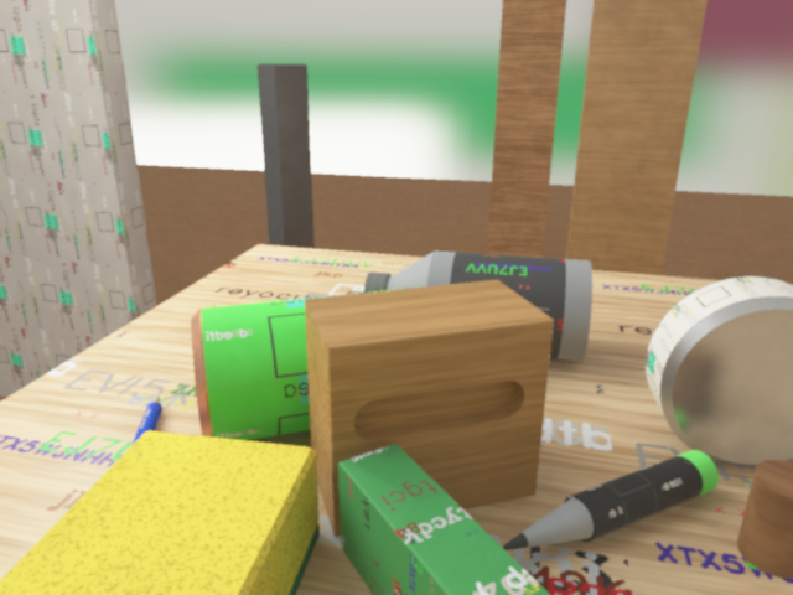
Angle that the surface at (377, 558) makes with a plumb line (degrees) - 0°
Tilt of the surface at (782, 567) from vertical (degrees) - 0°
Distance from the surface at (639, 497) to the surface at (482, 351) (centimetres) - 8.8 cm
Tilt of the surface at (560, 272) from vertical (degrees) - 67°
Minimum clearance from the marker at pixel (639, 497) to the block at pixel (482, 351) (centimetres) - 1.8 cm
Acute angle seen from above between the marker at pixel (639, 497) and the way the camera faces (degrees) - 63°
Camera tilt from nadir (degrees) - 69°
